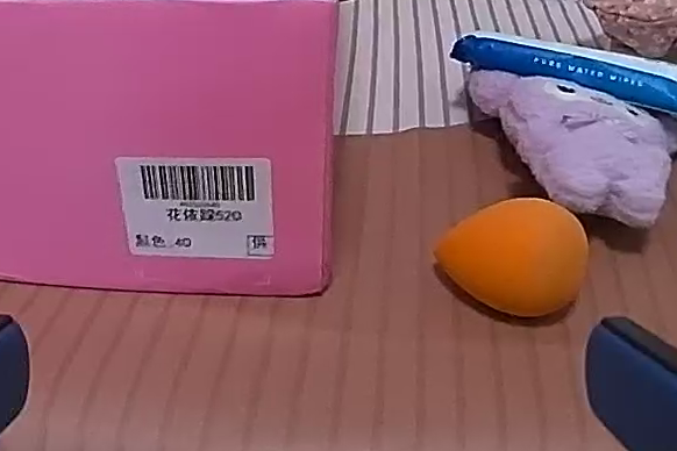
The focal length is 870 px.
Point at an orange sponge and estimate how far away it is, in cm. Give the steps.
Location: (512, 256)
Edge pixels: (477, 212), (568, 303)
Apparent size = √((568 - 477)² + (303 - 212)²) = 129 px
Real size ≈ 4.3 cm
Distance = focal length × real size / apparent size = 870 × 4.3 / 129 = 29.0 cm
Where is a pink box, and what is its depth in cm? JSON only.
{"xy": [58, 137], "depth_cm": 27.0}
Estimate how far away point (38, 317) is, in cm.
28.7
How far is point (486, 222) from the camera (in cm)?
28.6
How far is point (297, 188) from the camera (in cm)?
27.5
